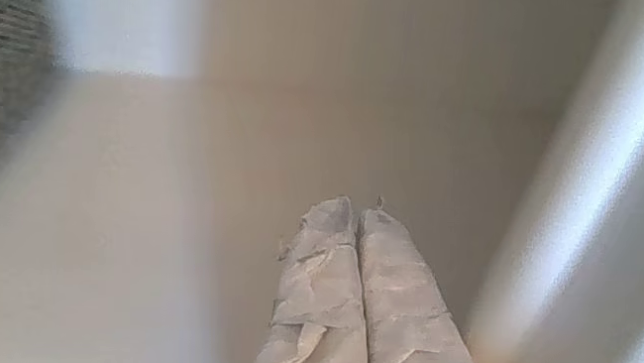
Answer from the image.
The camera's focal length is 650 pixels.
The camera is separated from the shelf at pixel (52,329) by 39.9 cm.
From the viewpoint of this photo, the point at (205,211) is 52.4 cm away.
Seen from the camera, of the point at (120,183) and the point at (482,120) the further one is the point at (482,120).
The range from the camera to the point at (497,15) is 68.1 cm.
